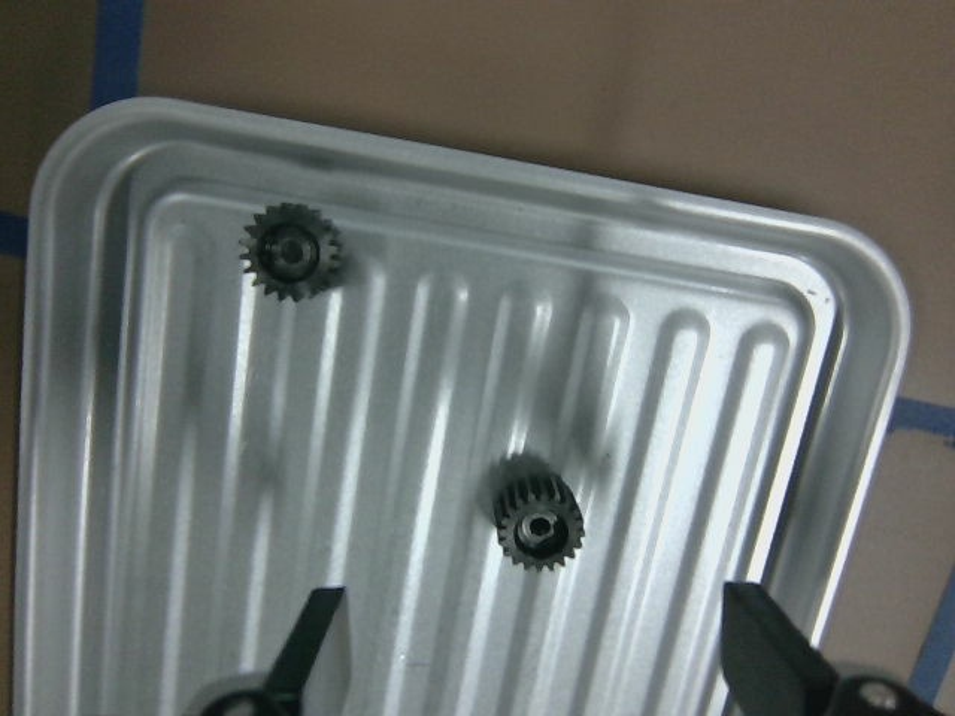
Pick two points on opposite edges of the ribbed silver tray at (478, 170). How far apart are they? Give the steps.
Physical size ≈ 20.4 cm
Edges: (23, 407), (891, 407)
Size in the image = 891 − 23 = 868 px
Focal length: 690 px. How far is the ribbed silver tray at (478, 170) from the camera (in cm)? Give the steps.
Distance = focal length × physical size ÷ size in the image = 690 × 20.4 ÷ 868 = 16.2 cm
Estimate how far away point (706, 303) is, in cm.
16.9
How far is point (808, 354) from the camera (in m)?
0.173
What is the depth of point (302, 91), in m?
0.158
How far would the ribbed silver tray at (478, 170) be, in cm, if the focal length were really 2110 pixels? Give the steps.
Distance = focal length × physical size ÷ size in the image = 2110 × 20.4 ÷ 868 = 49.6 cm
